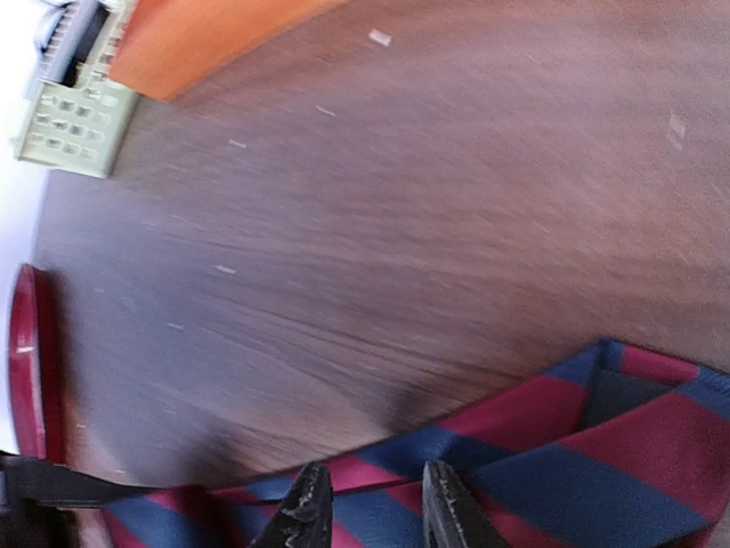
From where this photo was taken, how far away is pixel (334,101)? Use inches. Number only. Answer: 5.4
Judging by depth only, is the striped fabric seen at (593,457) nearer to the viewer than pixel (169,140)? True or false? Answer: true
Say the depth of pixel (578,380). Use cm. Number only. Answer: 8.3
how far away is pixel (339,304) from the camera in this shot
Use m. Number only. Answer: 0.124
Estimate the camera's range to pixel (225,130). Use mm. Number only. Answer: 172
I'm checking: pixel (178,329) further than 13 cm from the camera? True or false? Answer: true
